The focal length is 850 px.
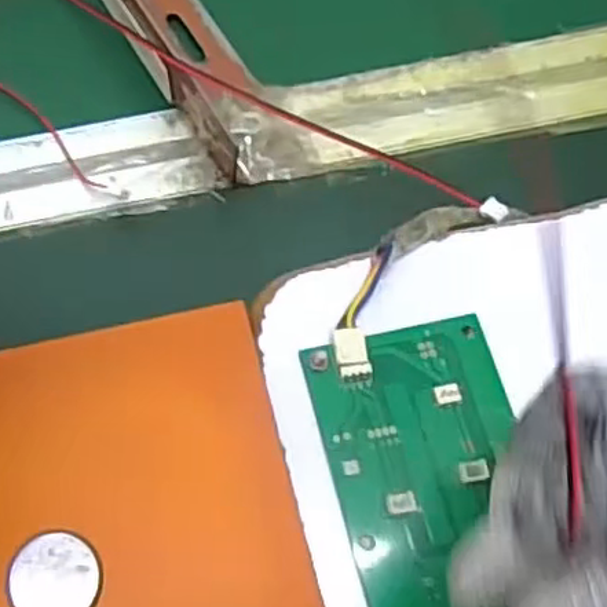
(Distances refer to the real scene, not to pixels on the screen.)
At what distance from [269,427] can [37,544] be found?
8.5 cm

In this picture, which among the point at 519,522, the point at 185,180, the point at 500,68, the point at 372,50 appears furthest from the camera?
the point at 372,50

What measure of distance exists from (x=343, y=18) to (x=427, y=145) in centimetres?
26.1

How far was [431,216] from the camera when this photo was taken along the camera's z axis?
32.8 cm

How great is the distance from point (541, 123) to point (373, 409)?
0.509ft

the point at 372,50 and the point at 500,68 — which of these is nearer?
the point at 500,68

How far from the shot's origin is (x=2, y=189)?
34.0 cm

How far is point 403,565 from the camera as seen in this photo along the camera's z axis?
0.280 meters

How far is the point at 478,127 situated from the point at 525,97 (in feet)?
0.087

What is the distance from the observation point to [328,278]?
0.318 meters

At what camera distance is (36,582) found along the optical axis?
0.842 ft

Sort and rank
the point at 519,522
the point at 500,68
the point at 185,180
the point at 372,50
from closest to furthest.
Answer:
the point at 519,522
the point at 185,180
the point at 500,68
the point at 372,50

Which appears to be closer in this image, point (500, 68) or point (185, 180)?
point (185, 180)

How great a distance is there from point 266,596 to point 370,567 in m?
0.035

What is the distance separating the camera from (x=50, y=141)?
348 millimetres

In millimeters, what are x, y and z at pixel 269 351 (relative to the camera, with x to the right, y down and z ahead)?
(-13, 17, 305)

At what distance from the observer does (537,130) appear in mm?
372

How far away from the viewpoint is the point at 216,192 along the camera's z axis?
346 millimetres

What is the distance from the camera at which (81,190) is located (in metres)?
0.344

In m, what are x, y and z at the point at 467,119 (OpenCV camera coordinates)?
(0.068, -0.078, 0.369)

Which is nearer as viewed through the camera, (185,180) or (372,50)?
(185,180)

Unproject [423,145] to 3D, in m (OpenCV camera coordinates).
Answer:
(0.048, -0.066, 0.361)

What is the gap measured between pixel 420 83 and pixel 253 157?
8.3cm
